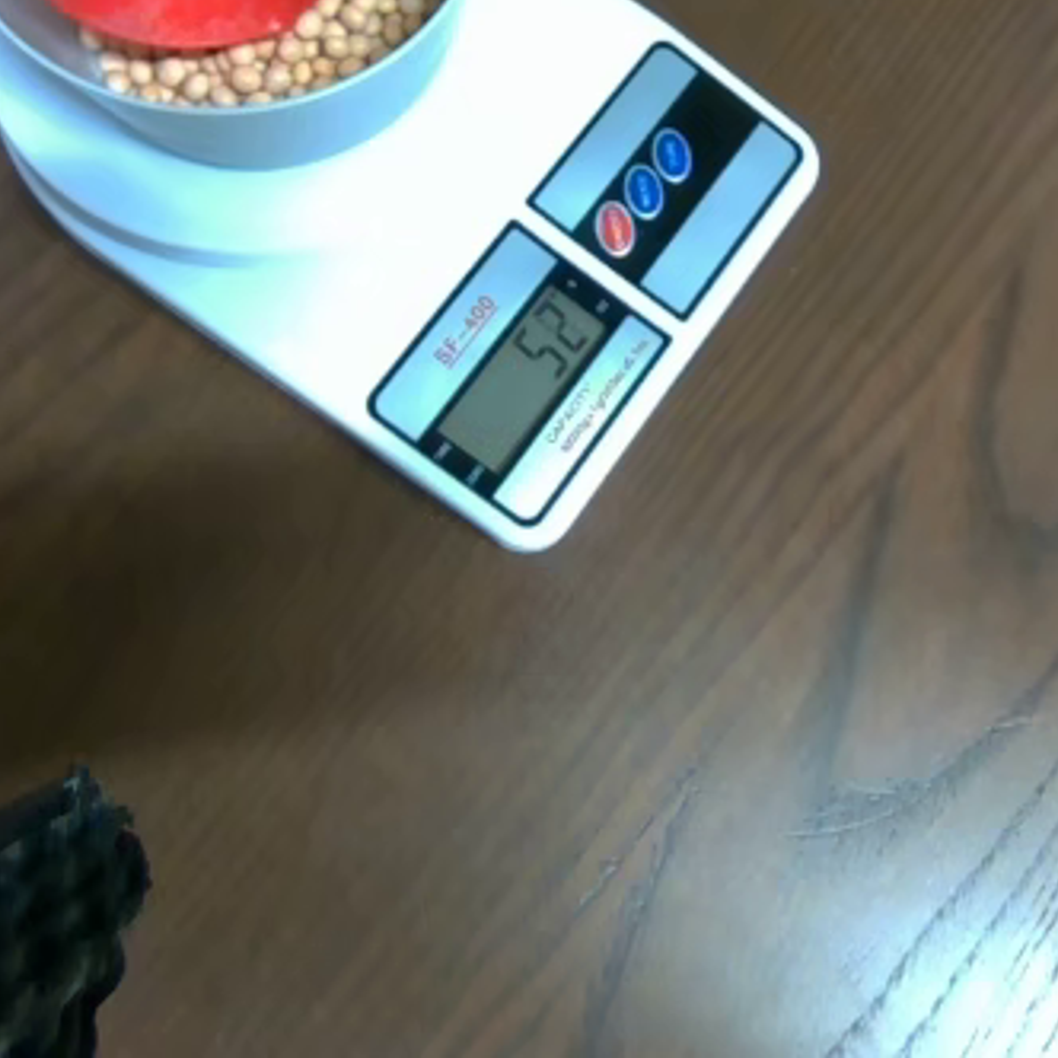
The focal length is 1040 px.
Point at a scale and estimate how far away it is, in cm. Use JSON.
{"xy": [473, 278], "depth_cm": 28.0}
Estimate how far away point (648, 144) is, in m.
0.298
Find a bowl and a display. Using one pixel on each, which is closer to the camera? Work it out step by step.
Bowl: at (275, 135), depth: about 23.3 cm
Display: at (549, 342), depth: about 28.3 cm
Comparison: 23.3 < 28.3
Answer: bowl
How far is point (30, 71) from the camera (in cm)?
25.0
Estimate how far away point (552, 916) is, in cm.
26.7
